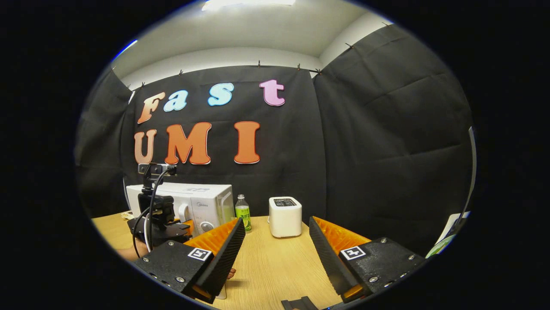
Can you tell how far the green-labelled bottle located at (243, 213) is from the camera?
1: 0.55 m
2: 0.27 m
1

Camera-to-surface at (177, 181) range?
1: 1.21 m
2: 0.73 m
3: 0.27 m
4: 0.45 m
2

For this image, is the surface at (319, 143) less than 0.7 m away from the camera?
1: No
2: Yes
1

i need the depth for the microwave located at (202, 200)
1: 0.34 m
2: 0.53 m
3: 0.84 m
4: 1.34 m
1

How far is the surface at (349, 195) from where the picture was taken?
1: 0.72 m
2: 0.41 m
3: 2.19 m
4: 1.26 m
1

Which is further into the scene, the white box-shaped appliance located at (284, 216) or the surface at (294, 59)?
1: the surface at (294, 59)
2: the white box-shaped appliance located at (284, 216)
1

